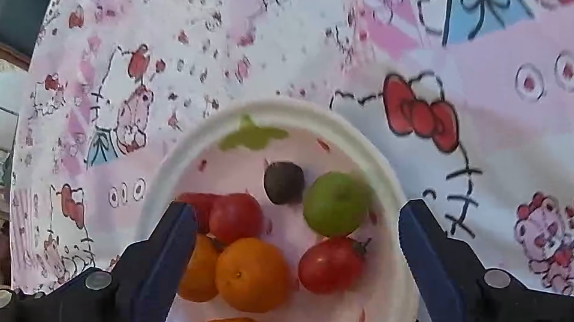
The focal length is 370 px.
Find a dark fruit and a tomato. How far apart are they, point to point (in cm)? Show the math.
Dark fruit: pixel (283, 179), depth ≈ 20.6 cm
Tomato: pixel (334, 263), depth ≈ 16.9 cm
Offset in the image plane ≈ 4.4 cm
Depth offset = 20.6 - 16.9 = 3.7 cm
Distance = √(offset in the image plane² + depth offset²) = √(4.4² + 3.7²) = 5.7 cm
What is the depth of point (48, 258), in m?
0.32
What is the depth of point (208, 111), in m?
0.26
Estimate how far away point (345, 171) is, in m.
0.19
